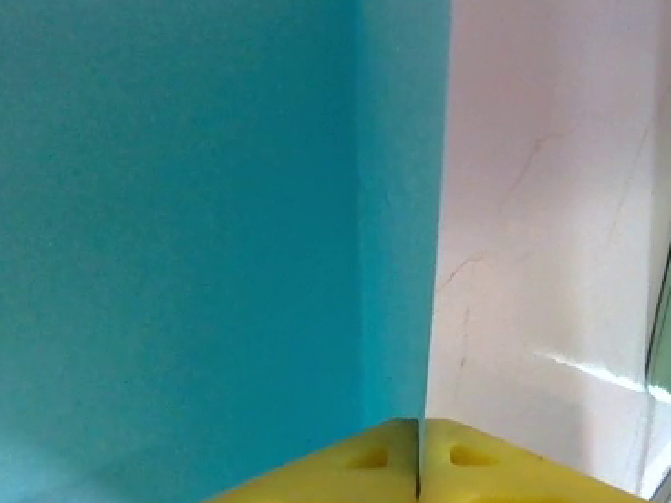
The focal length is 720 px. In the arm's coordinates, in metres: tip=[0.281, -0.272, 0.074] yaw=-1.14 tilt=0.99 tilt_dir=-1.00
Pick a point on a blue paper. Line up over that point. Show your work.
Blue paper: at (134, 177)
Spot straight below the gripper: (138, 335)
Gap right in the image ≈ 0.003 m
Gap up in the image ≈ 0.028 m
Image right, in the arm's axes = (cos(yaw), sin(yaw)) = (cos(-1.14), sin(-1.14)) = (0.418, -0.909)
Image up, in the arm's axes = (-sin(yaw), cos(yaw)) = (0.909, 0.418)
Move = gap right × image right + gap up × image up = 0.003 × (0.418, -0.909) + 0.028 × (0.909, 0.418) = (0.027, 0.009) m
Goal = tip + move = (0.281, -0.272) + (0.027, 0.009) = (0.308, -0.263) m
Distance to move = √(0.027² + 0.009²) = 0.028 m
Already lined up (within 0.02 m)? 0.028 ≥ 0.02, so no
